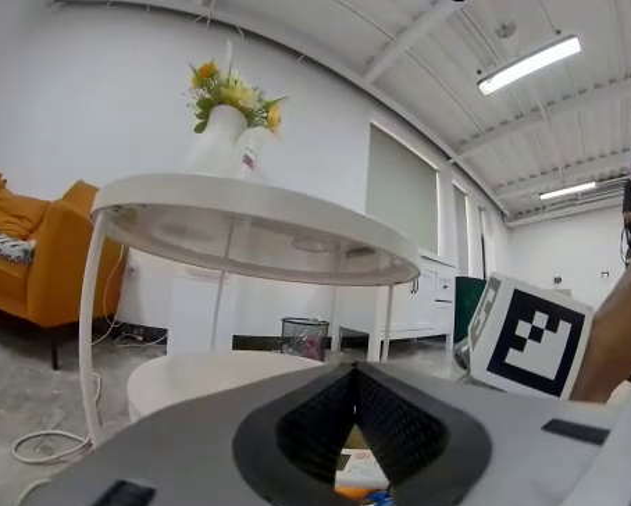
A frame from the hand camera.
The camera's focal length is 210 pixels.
Is pixel (214, 299) further away from the camera than pixel (524, 123)? Yes or no?
no

From the camera's point of view, which is nearer: pixel (421, 317) or pixel (455, 330)?
pixel (421, 317)

I wonder if pixel (275, 391) is further away from the camera than pixel (352, 316). Yes or no?
no

Range to pixel (451, 103)? Use feet.
6.8 ft

What distance is there between pixel (455, 330) and pixel (352, 316)? Use feet.
4.3 ft

dist pixel (451, 103) to pixel (421, 317)? Use feet.
9.1 ft

Between pixel (524, 123) and pixel (214, 299), how far is it? Use feet.
12.8 ft

